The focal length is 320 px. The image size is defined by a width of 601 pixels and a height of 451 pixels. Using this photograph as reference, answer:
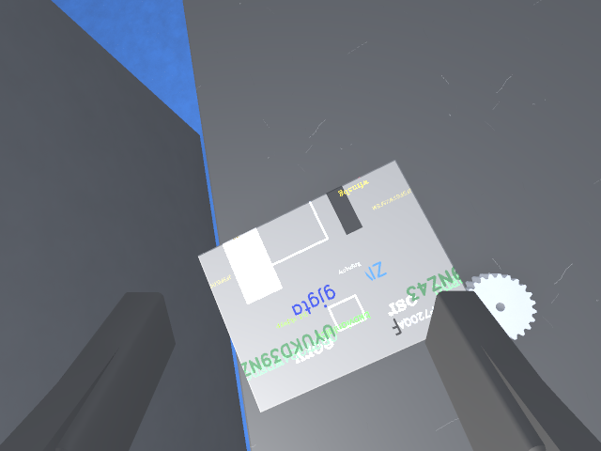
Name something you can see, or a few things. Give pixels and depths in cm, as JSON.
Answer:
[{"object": "box", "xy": [330, 285], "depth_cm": 18.1}, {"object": "gear", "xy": [507, 301], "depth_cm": 23.1}]

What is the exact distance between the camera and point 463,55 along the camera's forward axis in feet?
0.898

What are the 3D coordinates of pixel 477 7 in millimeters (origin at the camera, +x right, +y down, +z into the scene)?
(156, -191, 277)

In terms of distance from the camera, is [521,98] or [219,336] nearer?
[521,98]

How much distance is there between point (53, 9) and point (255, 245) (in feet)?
2.198

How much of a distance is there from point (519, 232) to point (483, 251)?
3.2 cm

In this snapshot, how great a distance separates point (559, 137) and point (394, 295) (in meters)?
0.208

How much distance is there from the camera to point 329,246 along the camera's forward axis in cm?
18.3

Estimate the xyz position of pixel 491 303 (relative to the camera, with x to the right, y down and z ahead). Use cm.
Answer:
(14.1, 5.7, 23.2)

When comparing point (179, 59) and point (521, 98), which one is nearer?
point (521, 98)

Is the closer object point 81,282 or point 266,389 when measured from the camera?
point 266,389

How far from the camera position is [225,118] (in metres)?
0.296

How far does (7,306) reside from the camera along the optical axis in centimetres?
37.9

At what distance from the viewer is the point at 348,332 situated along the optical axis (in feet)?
0.577

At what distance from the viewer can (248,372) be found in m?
0.181

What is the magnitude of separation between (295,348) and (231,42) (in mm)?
285

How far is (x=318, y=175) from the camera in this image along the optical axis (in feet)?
0.911

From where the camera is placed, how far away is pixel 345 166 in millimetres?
275
